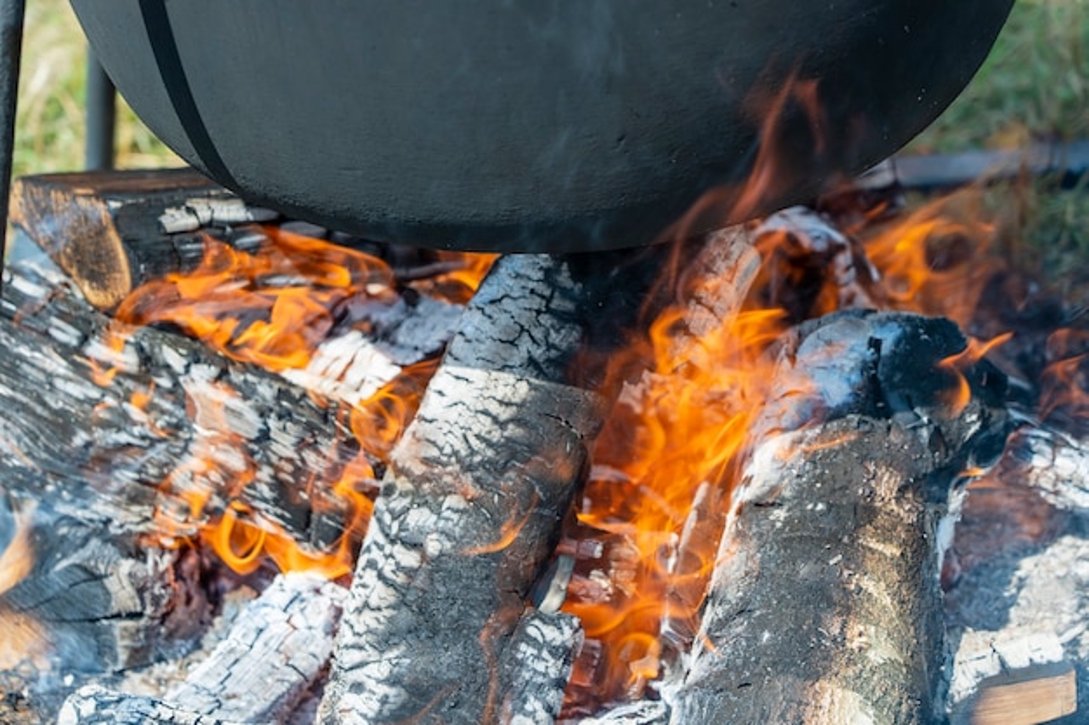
Before I pick it up, is the split log at 126,225 wider than 0.5 feet?
=> no
which one closer to camera, the metal rod at 100,117 or the split log at 126,225?
=> the split log
